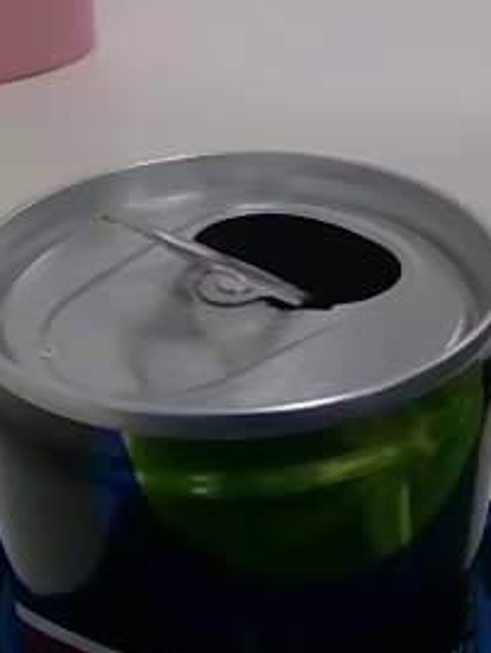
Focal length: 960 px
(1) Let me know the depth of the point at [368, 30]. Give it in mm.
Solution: 602
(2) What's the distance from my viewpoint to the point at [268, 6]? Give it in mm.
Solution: 656
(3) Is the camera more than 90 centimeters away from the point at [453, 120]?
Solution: No
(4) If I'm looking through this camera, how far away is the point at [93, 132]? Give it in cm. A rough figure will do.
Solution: 47
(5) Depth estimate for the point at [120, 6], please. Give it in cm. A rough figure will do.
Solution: 66
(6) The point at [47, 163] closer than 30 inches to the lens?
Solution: Yes
